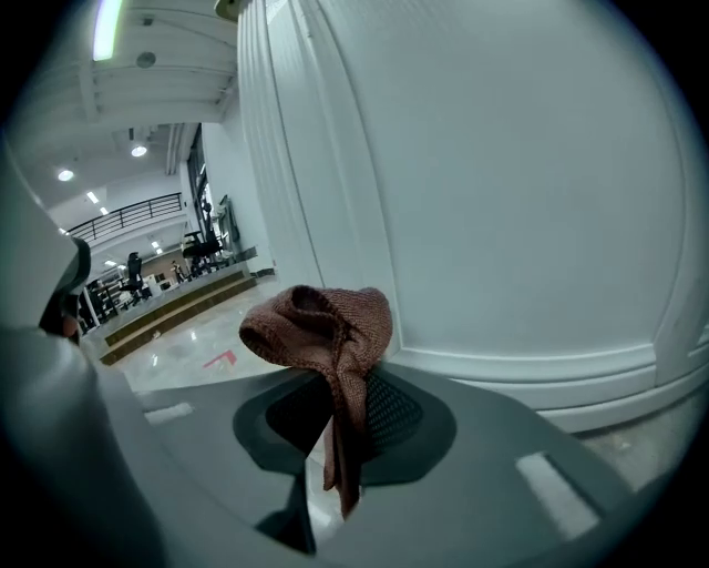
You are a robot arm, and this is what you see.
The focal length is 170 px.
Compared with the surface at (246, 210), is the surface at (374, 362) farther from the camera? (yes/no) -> No.
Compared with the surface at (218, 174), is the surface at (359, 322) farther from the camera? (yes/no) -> No.
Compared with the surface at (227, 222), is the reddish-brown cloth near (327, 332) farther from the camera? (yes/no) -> No.
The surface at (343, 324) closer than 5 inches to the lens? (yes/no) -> Yes.
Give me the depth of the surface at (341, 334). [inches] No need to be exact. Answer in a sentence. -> I'd say 3 inches.
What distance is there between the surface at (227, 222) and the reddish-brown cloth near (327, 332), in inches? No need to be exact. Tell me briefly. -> Looks like 120 inches.
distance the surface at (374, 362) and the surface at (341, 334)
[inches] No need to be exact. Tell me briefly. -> Best guess: 1 inch.
